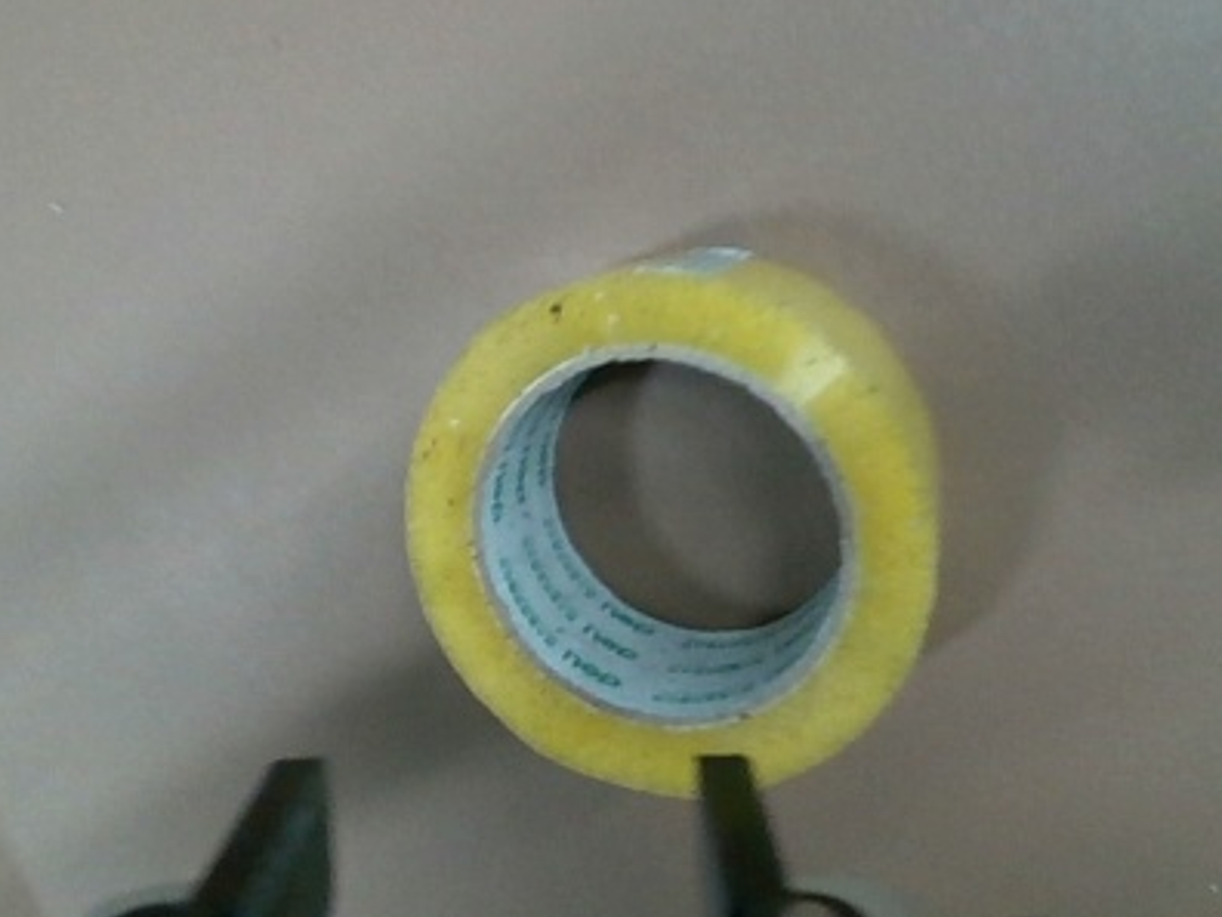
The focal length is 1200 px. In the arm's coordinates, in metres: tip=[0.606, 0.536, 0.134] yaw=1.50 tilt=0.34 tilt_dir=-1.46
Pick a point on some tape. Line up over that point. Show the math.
Tape: at (621, 693)
Going straight down, the gripper lands at: (708, 546)
Offset right in the image ≈ -0.008 m
Offset up in the image ≈ -0.018 m
Image right, in the arm's axes = (cos(yaw), sin(yaw)) = (cos(1.50), sin(1.50)) = (0.071, 0.997)
Image up, in the arm's axes = (-sin(yaw), cos(yaw)) = (-0.997, 0.071)
Move = offset right × image right + offset up × image up = -0.008 × (0.071, 0.997) + (-0.018) × (-0.997, 0.071) = (0.017, -0.009) m
Target = tip + move = (0.606, 0.536) + (0.017, -0.009) = (0.623, 0.527) m
Length of the move = √(0.017² + (-0.009)²) = 0.019 m
Lined up to begin with (within 0.02 m)? 0.019 < 0.02, so yes
